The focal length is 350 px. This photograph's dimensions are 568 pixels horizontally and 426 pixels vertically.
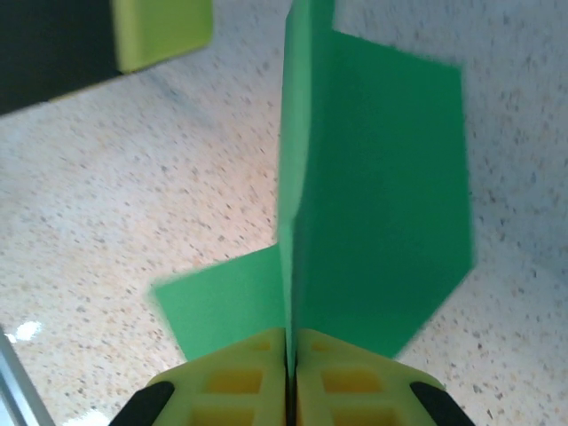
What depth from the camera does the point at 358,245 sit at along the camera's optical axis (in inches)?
7.16

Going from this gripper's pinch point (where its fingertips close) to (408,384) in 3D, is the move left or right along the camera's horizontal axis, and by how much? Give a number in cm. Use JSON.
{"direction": "right", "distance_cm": 2.0}

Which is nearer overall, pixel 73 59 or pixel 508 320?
pixel 73 59

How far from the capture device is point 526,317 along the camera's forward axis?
0.172m

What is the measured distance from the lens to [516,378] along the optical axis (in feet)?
0.556

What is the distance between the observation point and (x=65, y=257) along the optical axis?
275mm

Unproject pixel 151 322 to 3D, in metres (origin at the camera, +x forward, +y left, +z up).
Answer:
(0.240, 0.093, -0.074)

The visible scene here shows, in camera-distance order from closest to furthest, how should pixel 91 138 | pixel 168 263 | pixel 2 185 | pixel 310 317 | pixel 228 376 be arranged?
pixel 228 376 < pixel 310 317 < pixel 168 263 < pixel 91 138 < pixel 2 185

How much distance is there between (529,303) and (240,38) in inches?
9.79

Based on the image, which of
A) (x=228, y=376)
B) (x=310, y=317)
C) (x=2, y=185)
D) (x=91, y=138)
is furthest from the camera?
(x=2, y=185)

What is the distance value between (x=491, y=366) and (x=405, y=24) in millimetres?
204

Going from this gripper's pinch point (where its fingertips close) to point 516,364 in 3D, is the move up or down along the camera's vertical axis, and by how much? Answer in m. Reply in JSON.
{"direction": "down", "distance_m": 0.039}

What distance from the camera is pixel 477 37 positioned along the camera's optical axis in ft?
0.661

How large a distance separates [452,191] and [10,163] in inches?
14.47

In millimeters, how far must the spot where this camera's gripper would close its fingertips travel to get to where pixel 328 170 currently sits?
115

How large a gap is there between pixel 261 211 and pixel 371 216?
0.075 meters

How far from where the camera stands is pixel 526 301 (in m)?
0.173

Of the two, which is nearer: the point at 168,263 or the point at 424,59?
the point at 424,59

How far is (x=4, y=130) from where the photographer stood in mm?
326

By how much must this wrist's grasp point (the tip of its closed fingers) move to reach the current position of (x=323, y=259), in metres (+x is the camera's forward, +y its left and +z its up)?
(0.086, -0.018, 0.012)

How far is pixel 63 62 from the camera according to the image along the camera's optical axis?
0.072 m

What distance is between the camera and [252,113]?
242 millimetres

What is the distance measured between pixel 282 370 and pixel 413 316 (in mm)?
136

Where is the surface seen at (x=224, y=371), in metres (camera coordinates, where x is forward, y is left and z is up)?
(0.069, 0.012, -0.031)

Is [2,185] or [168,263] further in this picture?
[2,185]

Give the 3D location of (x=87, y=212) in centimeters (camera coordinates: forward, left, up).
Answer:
(27.5, 15.8, 0.3)

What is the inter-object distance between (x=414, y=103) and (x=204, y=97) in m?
0.148
